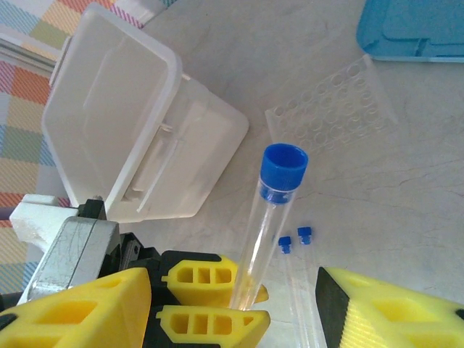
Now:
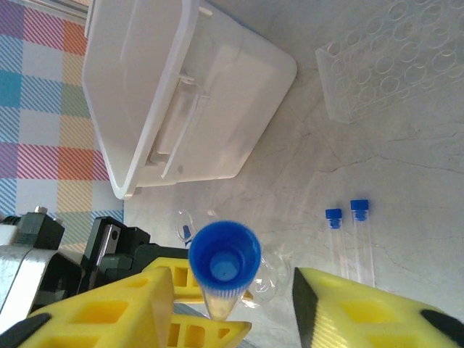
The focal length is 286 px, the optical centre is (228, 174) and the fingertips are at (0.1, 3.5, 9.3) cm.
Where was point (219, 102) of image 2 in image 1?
[188, 148]
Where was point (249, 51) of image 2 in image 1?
[213, 108]
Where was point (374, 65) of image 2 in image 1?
[309, 124]
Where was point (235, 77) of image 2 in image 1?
[202, 128]
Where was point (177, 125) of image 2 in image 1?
[154, 165]
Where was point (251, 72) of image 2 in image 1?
[214, 124]
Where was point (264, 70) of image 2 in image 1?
[224, 124]
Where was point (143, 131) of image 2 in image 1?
[123, 168]
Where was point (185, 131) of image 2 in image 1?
[164, 169]
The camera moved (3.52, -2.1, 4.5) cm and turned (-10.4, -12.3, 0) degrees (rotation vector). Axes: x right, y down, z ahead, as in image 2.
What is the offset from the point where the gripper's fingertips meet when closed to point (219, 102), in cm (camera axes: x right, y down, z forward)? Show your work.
Same point in image 1: (188, 148)
Lens distortion: small
Corrected for the turn = (188, 148) rotated by (10.4, 12.3, 0) degrees = (250, 94)
Shift in x = 250 - 219 = 31 px
Pixels from centre = 250 - 228 = 22 px
Depth = (focal length * move right - pixels from centre * move ahead) / shift = (286 * 3.52 - 22 * 4.5) / 31 = (1006.72 - 99) / 31 = 907.72 / 31 = 29.3 cm
Right of the camera = (x - centre x) * depth / focal length = (219 - 228) * 29.3 / 286 = -0.9 cm
Down from the camera = (y - centre y) * depth / focal length = (102 - 174) * 29.3 / 286 = -7.4 cm
From the fingertips = (right, down, depth) - fingertips = (-0.9, -7.4, 29.3) - (0.1, 3.5, 9.3) = (-1.0, -10.9, 20.0) cm
Between the fingers? no
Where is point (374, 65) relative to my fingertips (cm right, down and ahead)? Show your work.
Same point in image 1: (309, 124)
Lens distortion: small, but the point shifts too little to triangulate reliably
Depth ≈ 27.2 cm
Right of the camera ≈ 14.0 cm
Down from the camera ≈ -10.5 cm
From the fingertips = (right, down, depth) - fingertips = (14.0, -10.5, 27.2) - (0.1, 3.5, 9.3) = (13.9, -14.0, 17.9) cm
Between the fingers? no
